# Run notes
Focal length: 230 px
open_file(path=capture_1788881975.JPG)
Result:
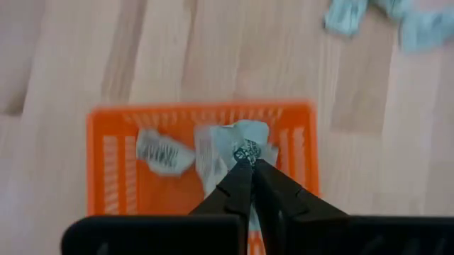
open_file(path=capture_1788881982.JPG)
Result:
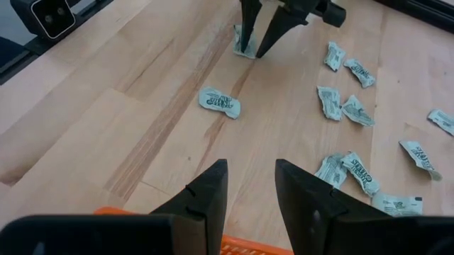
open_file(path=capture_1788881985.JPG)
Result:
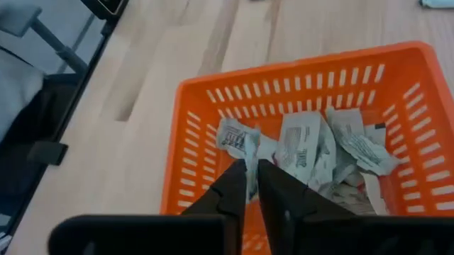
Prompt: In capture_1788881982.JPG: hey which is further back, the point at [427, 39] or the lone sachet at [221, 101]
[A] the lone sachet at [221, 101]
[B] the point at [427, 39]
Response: [B] the point at [427, 39]

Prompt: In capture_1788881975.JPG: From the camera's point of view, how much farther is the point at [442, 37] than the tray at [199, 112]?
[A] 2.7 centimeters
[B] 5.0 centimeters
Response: [B] 5.0 centimeters

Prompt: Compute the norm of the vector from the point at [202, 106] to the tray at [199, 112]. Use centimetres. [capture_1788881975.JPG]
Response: 0.7 centimeters

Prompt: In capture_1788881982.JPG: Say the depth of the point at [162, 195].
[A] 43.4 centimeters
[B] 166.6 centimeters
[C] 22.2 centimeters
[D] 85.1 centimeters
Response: [C] 22.2 centimeters

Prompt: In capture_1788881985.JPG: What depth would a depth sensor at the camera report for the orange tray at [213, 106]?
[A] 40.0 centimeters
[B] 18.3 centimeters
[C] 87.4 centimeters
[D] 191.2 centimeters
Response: [B] 18.3 centimeters

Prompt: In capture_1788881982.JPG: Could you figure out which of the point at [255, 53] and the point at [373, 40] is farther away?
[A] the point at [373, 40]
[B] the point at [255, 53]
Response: [A] the point at [373, 40]

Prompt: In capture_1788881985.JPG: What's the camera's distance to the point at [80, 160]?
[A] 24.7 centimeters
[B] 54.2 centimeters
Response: [A] 24.7 centimeters

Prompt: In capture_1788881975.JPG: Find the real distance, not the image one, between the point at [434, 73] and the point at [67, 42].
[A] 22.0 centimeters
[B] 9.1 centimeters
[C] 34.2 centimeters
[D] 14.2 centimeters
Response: [C] 34.2 centimeters

